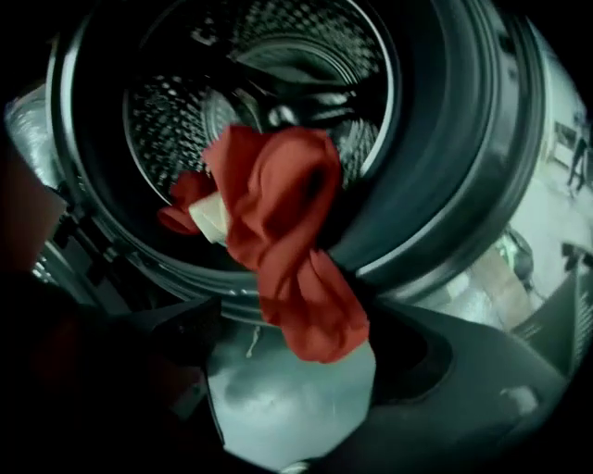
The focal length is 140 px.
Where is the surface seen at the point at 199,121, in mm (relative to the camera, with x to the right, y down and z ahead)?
(-305, -349, 319)

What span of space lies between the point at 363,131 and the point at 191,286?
0.542 m

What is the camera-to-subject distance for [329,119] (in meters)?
0.351

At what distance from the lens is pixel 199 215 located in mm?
131

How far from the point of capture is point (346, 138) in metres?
0.375

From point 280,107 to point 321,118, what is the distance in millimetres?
135

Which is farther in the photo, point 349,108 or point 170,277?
point 349,108

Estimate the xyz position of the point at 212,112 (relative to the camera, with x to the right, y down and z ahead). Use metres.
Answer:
(-0.273, -0.391, 0.331)

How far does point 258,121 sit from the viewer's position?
1.176 ft

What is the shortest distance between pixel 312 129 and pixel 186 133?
38.0 centimetres

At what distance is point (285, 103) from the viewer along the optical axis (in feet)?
1.112

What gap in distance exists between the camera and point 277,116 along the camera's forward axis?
0.372m

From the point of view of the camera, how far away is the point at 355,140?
0.366 m

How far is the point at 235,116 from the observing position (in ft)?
1.154

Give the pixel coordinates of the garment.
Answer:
[288,223]

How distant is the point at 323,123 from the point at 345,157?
12.8cm
